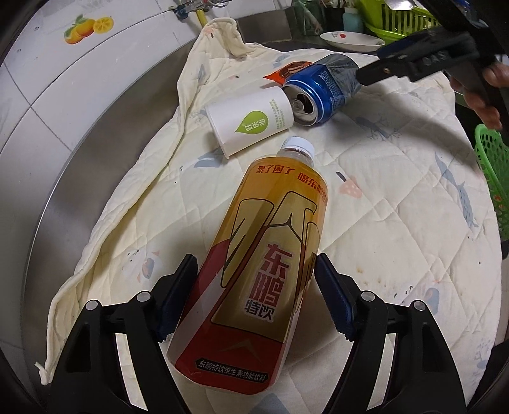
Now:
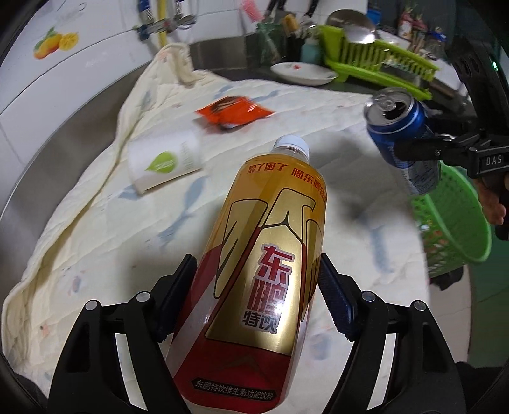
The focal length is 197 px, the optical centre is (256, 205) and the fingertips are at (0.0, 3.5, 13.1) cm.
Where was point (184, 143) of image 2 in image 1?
[272, 101]
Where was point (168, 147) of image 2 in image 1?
[255, 106]
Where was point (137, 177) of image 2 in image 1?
[224, 141]
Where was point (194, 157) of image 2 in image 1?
[285, 115]
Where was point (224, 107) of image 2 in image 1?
[294, 71]
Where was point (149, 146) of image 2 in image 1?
[233, 108]
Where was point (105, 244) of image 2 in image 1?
[183, 219]
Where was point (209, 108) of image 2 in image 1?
[277, 74]
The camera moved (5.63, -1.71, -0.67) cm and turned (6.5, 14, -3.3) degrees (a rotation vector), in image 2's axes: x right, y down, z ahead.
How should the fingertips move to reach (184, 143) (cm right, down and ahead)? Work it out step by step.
Same point in image 1: (272, 101)
Lens distortion: too large to triangulate
Depth by eye: about 19.8 cm
Right of the camera: about -7.9 cm
Down from the camera: about -6.8 cm
Offset = (right, down, depth) - fingertips = (-7.9, -6.8, 19.8) - (0.0, 3.5, 13.1) = (-7.9, -10.3, 6.7) cm
Would the fingertips close on that exact spot? no
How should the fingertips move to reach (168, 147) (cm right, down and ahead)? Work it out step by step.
Same point in image 1: (255, 106)
Lens distortion: too large to triangulate
Depth by eye: about 19.2 cm
Right of the camera: about -9.6 cm
Down from the camera: about -6.4 cm
Offset = (right, down, depth) - fingertips = (-9.6, -6.4, 19.2) - (0.0, 3.5, 13.1) = (-9.6, -9.9, 6.1) cm
Would the fingertips close on that exact spot? no
